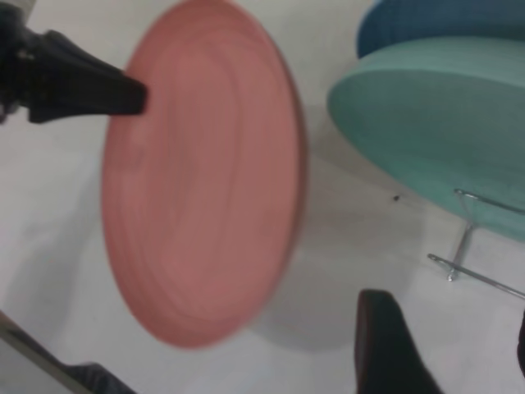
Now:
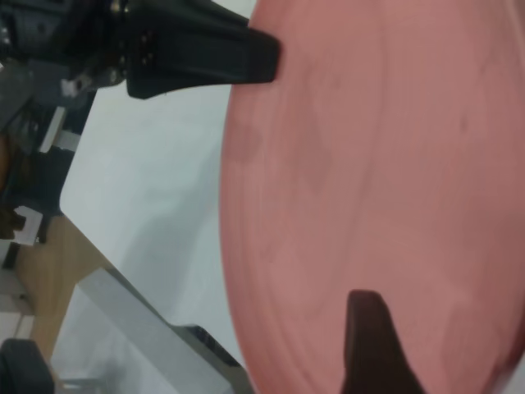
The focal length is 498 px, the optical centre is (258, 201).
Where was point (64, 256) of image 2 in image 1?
out of view
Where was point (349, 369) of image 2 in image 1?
on the gripper
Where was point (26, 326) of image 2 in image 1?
out of view
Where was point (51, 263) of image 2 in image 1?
out of view
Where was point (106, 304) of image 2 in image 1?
out of view
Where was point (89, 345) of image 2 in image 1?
out of view
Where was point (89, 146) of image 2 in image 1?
out of view
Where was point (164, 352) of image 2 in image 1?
out of view
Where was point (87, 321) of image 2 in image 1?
out of view
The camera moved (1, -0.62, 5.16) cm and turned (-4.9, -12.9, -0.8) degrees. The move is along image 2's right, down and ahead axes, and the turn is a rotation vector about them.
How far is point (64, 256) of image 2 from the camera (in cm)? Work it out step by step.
Match in image 1: out of view, so can't triangulate
Depth by eye: about 202.9 cm
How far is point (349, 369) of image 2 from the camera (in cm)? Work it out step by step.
Match in image 1: it moves with the camera, so can't triangulate
Depth by eye: about 9.0 cm
